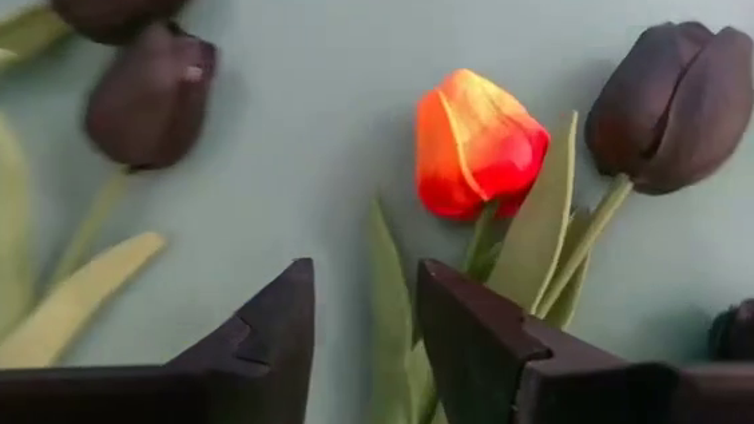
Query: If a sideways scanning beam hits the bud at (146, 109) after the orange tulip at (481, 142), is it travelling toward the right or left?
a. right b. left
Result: b
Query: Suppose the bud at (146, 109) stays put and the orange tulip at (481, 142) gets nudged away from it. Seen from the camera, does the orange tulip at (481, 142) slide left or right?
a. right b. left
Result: a
